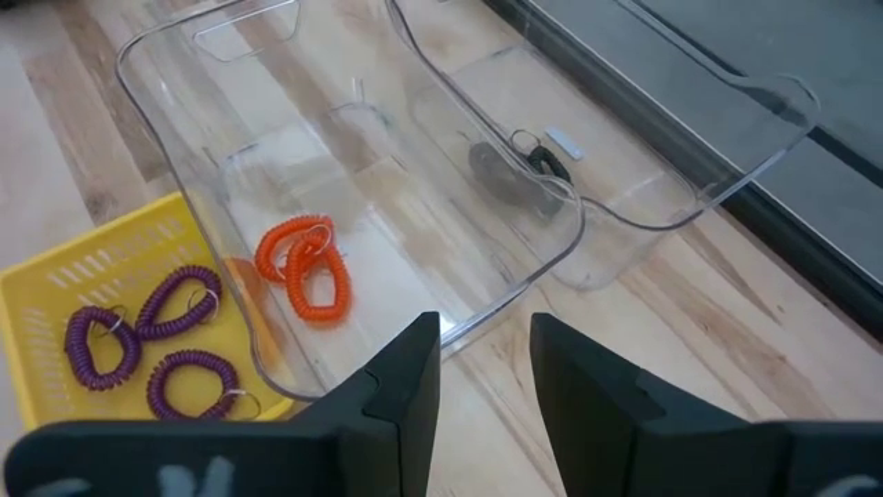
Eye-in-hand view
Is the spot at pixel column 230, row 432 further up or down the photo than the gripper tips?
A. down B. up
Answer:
A.
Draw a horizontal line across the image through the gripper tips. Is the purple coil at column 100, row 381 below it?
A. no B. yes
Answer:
B.
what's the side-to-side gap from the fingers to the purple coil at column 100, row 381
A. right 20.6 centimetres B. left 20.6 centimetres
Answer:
B.
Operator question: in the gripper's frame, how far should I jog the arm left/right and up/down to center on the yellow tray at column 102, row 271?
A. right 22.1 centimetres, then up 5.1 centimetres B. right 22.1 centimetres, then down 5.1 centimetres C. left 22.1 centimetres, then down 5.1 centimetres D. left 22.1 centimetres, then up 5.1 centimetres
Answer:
C.
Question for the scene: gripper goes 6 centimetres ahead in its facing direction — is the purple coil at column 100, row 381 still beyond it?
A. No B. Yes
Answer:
B.
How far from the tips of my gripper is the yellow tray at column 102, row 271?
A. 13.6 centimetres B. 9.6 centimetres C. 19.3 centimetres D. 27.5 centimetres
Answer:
D.
